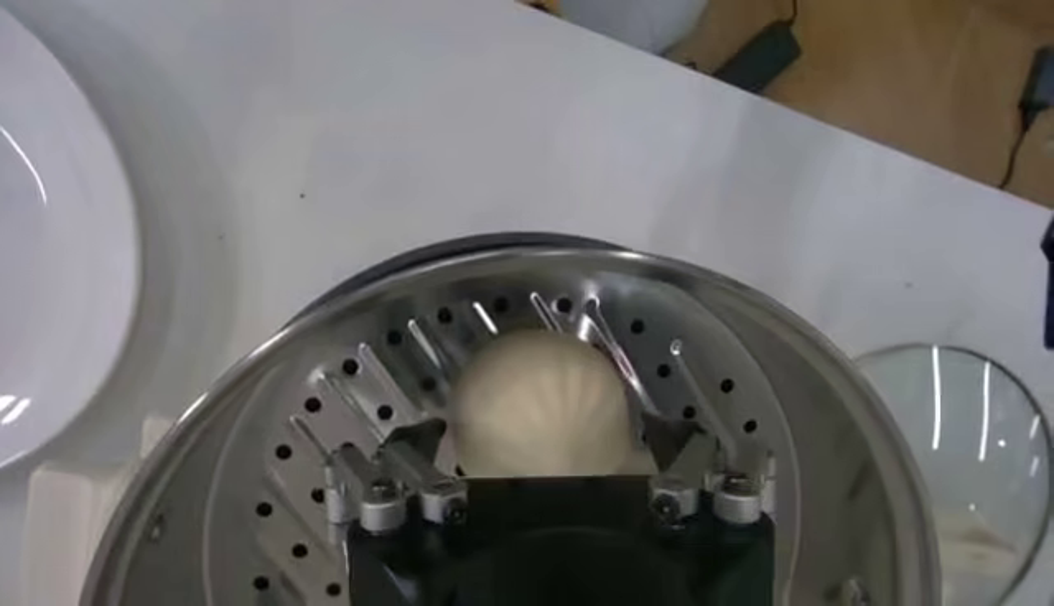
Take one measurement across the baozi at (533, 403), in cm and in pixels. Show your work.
Physical size ≈ 7.7 cm
Opposite edges: (453, 403), (626, 403)
Size in pixels = 626 - 453 = 173 px
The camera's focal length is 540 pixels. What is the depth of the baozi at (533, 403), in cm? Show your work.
Depth = focal length * physical size / size in pixels = 540 * 7.7 / 173 = 24.0 cm
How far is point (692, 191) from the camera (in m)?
0.390
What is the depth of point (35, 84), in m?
0.302
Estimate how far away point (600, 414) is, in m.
0.239
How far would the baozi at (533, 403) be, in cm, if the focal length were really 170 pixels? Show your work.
Depth = focal length * physical size / size in pixels = 170 * 7.7 / 173 = 7.6 cm
